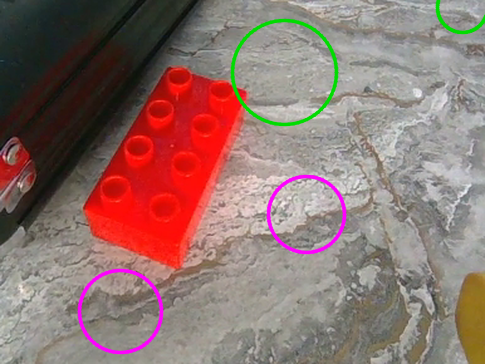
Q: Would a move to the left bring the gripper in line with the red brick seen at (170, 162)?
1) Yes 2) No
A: 1)
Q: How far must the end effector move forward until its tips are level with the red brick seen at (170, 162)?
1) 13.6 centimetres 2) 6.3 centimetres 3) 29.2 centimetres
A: 2)
